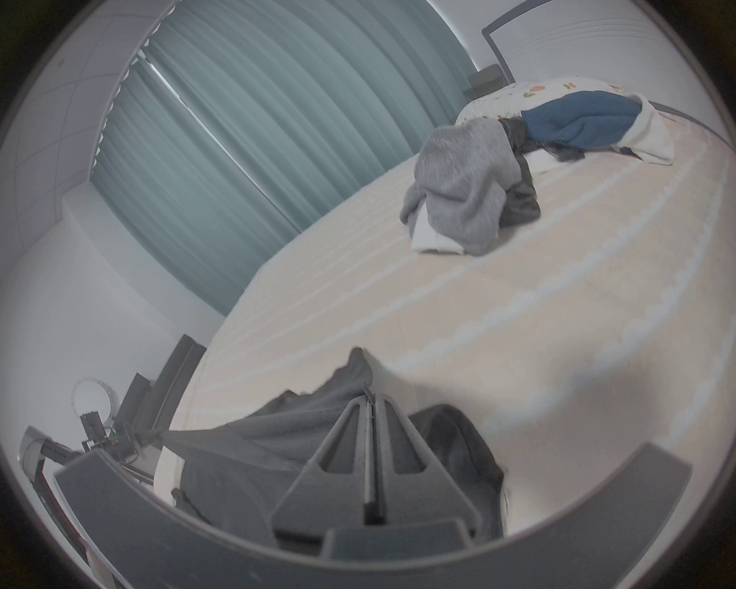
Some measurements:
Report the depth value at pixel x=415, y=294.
approximately 9.2in
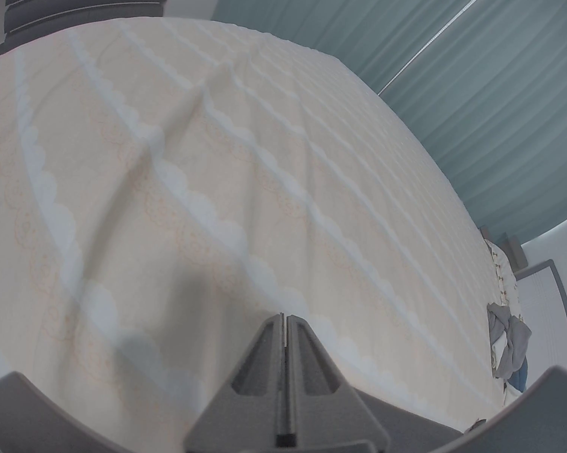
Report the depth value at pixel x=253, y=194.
approximately 5.5in
